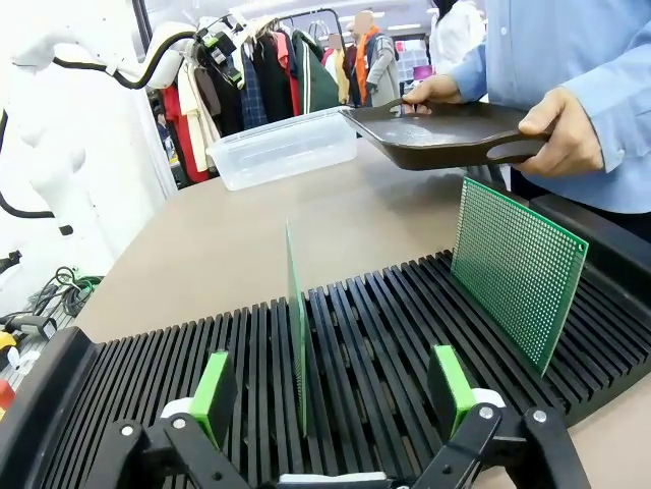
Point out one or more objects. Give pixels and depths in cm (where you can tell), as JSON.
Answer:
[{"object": "rack", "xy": [407, 327], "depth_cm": 22.8}, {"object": "circuit board", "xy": [295, 331]}]

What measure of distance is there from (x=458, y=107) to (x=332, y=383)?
603 mm

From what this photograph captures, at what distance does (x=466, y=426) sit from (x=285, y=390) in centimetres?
13.5

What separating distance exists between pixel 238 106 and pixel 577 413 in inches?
77.92

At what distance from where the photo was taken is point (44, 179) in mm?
669

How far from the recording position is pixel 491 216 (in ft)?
0.688

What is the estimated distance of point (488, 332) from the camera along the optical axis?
0.203 meters

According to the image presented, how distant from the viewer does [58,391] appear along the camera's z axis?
0.216m

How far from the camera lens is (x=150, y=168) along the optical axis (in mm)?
1878

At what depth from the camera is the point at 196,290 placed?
386 millimetres

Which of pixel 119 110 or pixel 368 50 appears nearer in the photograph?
pixel 119 110

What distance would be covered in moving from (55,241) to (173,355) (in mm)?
1639

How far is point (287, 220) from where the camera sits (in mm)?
525

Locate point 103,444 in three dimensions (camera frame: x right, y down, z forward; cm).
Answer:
(-6.3, 5.4, 8.0)

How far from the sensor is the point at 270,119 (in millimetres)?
1839

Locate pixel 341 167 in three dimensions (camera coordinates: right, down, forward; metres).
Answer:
(0.031, -0.174, 0.732)

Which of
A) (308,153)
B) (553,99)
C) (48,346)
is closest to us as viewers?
(48,346)

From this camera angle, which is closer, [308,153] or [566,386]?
[566,386]
